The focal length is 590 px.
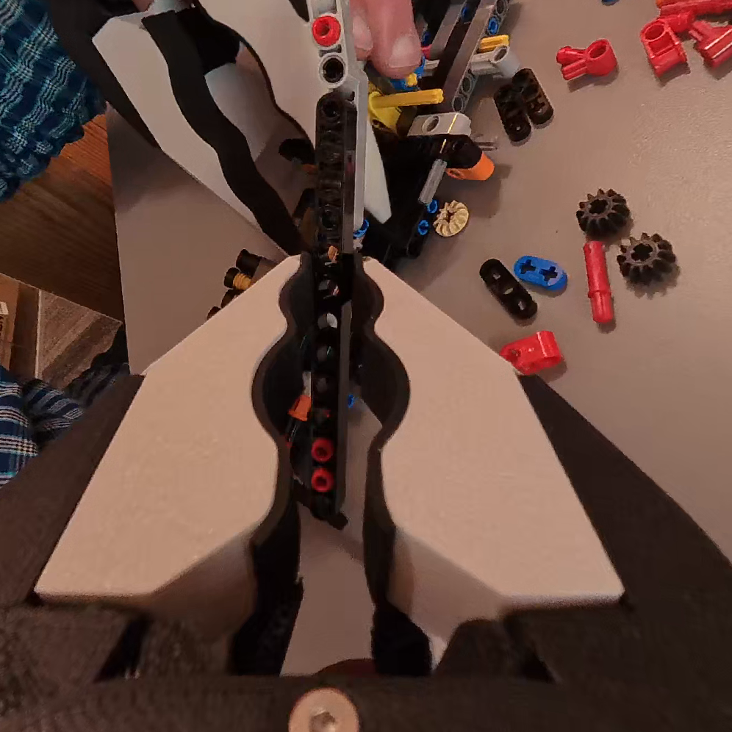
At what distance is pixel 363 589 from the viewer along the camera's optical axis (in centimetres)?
18.4

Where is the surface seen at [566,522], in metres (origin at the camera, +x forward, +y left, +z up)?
(0.075, -0.024, -0.018)

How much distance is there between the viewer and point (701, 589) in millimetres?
69

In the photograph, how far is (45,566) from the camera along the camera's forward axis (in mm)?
66

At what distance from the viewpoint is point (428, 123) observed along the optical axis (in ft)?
0.644

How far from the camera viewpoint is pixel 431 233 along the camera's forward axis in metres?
0.208

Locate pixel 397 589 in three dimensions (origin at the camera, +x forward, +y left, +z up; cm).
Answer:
(7.9, -0.4, -2.8)

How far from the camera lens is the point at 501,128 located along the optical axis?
203 millimetres

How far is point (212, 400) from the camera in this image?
0.088 meters

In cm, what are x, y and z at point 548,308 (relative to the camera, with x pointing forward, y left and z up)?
(17.5, -5.3, 1.8)

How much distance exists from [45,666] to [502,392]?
6.7 centimetres

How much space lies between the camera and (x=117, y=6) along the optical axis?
0.592 feet

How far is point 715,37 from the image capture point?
0.159 m
